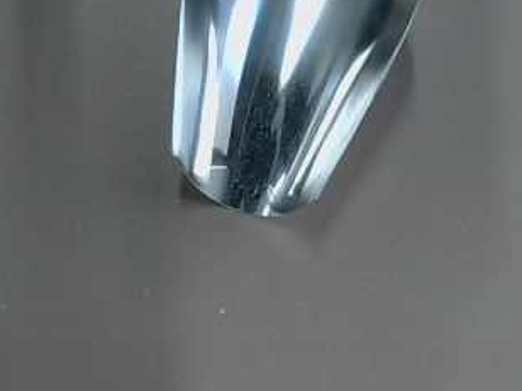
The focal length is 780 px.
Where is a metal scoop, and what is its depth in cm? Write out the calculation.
Position in the image: (299, 4)
Edges: (178, 49), (389, 66)
Span in pixels = sqrt((389 - 178)**2 + (66 - 49)**2) = 212 px
Physical span ~ 9.0 cm
Distance = focal length * physical span / span in pixels = 780 * 9.0 / 212 = 33.1 cm
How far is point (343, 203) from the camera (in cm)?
35.6
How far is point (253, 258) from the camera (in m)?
0.358
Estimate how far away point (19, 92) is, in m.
0.364
